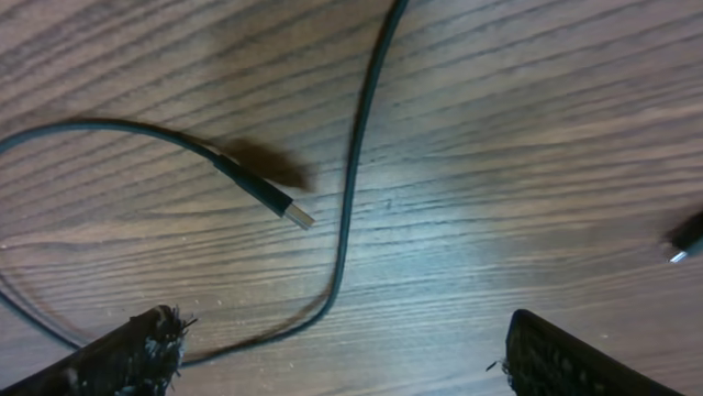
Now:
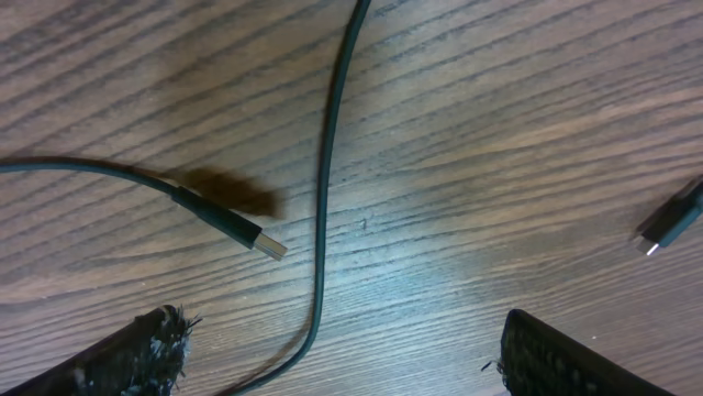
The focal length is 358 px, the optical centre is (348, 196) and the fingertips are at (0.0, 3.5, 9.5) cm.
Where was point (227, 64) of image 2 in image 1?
[272, 43]
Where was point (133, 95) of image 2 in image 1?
[185, 67]
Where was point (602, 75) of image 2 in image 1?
[648, 76]
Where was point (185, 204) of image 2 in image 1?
[224, 170]
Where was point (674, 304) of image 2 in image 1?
[695, 313]
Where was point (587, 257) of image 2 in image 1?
[608, 258]
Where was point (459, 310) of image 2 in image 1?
[472, 294]
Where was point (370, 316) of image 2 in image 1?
[386, 290]
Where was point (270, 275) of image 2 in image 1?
[297, 242]
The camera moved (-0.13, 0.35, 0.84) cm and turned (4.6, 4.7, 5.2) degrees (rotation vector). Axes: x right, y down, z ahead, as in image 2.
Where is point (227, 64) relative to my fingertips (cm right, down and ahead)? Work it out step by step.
Match in image 1: (272, 43)
Lens distortion: small
Corrected for the turn = (272, 43) rotated by (-4.6, -4.7, -5.2) degrees = (231, 82)
Shift in y = 82 − 64 = 18 px
Pixels from centre = 82 − 196 = -114 px
Depth = (focal length × move down − pixels from centre × move ahead) ÷ shift = (358 × 0.35 − (-114) × 0.84) ÷ 18 = (125.3 − (-95.76)) ÷ 18 = 221.06 ÷ 18 = 12.3 cm
Right of the camera = (x − centre x) × depth ÷ focal length = (227 − 348) × 12.3 ÷ 358 = -4.2 cm
Down from the camera = (y − centre y) × depth ÷ focal length = (64 − 196) × 12.3 ÷ 358 = -4.5 cm
Offset = (right, down, depth) − fingertips = (-4.2, -4.5, 12.3) − (0.0, 3.5, 9.5) = (-4.2, -8.0, 2.8) cm
Is that point where the fingertips would close? no
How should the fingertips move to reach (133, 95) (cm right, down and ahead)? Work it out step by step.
Match in image 1: (185, 67)
Lens distortion: small
Corrected for the turn = (185, 67) rotated by (-4.6, -4.7, -5.2) degrees = (142, 111)
Shift in y = 111 − 95 = 16 px
Pixels from centre = 111 − 196 = -85 px
Depth = (focal length × move down − pixels from centre × move ahead) ÷ shift = (358 × 0.35 − (-85) × 0.84) ÷ 16 = (125.3 − (-71.4)) ÷ 16 = 196.7 ÷ 16 = 12.3 cm
Right of the camera = (x − centre x) × depth ÷ focal length = (133 − 348) × 12.3 ÷ 358 = -7.4 cm
Down from the camera = (y − centre y) × depth ÷ focal length = (95 − 196) × 12.3 ÷ 358 = -3.5 cm
Offset = (right, down, depth) − fingertips = (-7.4, -3.5, 12.3) − (0.0, 3.5, 9.5) = (-7.4, -7.0, 2.8) cm
Is that point where the fingertips would close? no
